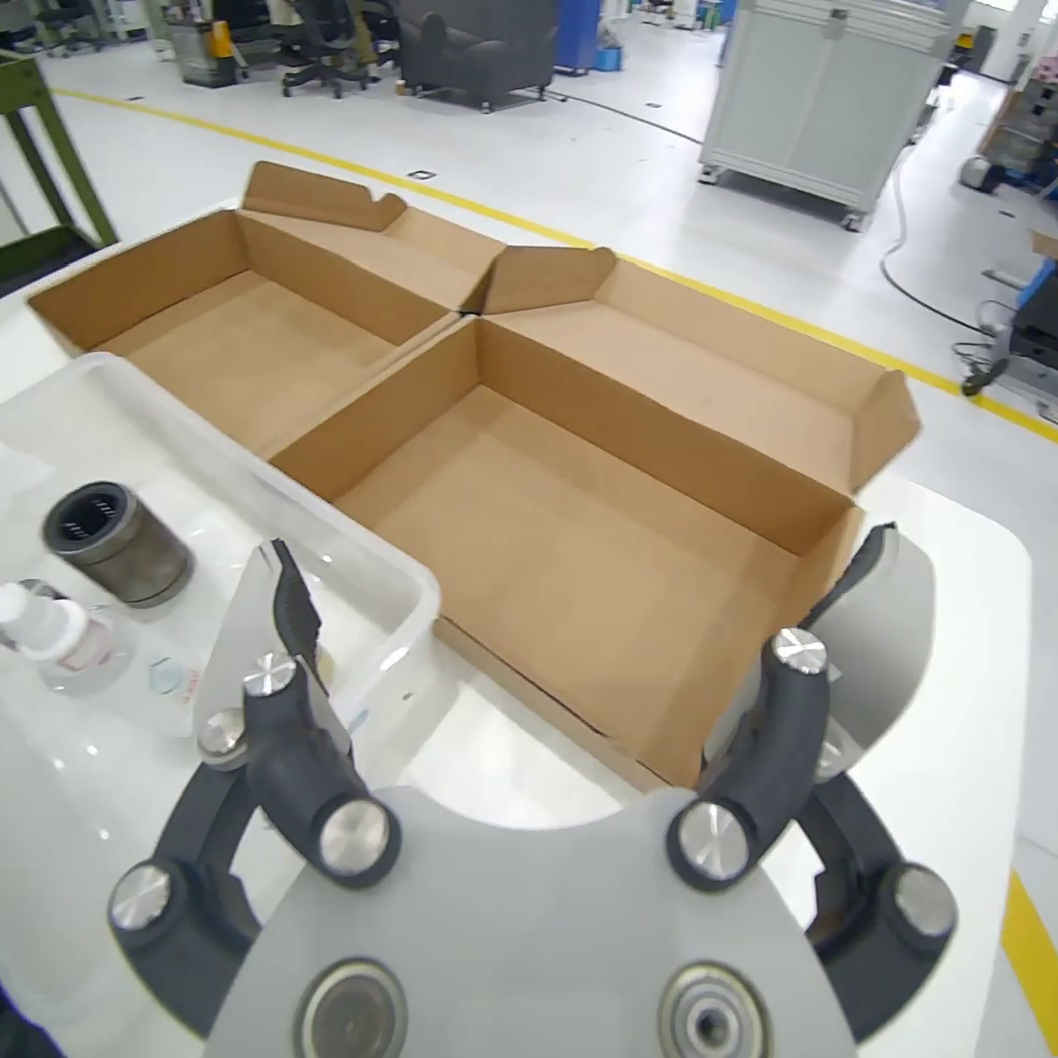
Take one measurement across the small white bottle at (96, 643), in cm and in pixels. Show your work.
Physical size ≈ 5.4 cm
Edges: (75, 696), (110, 611)
Size in pixels = √((110 - 75)² + (696 - 611)²) = 92 px
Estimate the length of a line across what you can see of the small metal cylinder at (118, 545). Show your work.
Physical size ≈ 5.2 cm
Edges: (95, 580), (147, 506)
Size in pixels = √((147 - 95)² + (580 - 506)²) = 90 px
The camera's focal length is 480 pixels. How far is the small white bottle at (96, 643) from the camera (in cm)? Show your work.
Distance = focal length × physical size / size in pixels = 480 × 5.4 / 92 = 28.2 cm
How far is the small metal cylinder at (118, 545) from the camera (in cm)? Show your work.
Distance = focal length × physical size / size in pixels = 480 × 5.2 / 90 = 27.7 cm
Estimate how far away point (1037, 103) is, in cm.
255.1
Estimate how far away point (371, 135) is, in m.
2.790
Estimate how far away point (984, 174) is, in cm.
290.8
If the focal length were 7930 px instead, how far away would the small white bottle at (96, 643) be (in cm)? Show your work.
Distance = focal length × physical size / size in pixels = 7930 × 5.4 / 92 = 465.5 cm
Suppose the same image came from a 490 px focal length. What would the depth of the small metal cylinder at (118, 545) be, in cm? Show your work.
Distance = focal length × physical size / size in pixels = 490 × 5.2 / 90 = 28.3 cm
